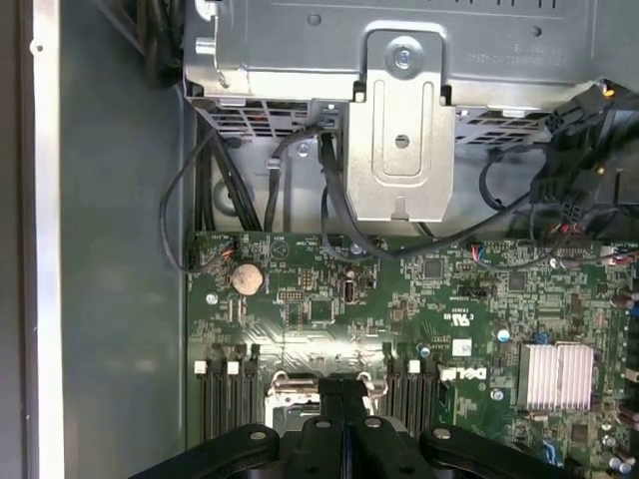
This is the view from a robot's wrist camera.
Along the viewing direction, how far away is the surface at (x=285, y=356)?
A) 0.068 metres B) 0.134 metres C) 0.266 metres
C

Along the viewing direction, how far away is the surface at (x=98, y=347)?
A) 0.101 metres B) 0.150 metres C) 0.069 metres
B

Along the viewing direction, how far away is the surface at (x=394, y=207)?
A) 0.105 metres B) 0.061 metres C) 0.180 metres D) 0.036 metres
C

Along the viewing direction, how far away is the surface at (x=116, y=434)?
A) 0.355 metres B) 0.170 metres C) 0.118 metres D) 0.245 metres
B

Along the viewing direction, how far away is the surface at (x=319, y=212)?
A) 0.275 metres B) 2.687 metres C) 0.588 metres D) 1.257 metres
A

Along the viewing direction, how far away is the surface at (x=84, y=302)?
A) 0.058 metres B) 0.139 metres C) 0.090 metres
B

